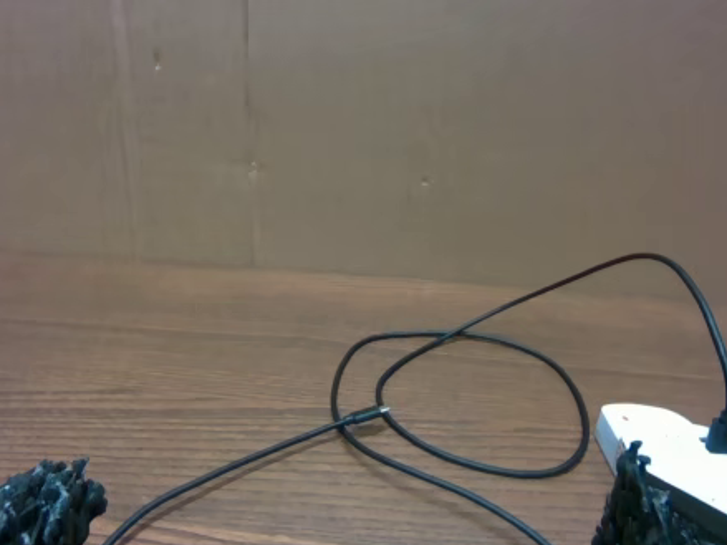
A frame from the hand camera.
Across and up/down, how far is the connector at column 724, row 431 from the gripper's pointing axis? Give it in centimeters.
Move the gripper 19.9 cm to the right and 11.3 cm down.

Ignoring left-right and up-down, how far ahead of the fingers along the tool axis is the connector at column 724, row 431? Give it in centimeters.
Around 15.8 cm to go.

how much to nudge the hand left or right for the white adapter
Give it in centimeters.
19.4 cm to the right, more or less.

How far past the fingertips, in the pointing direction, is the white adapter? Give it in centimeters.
That'd be 14.4 cm.

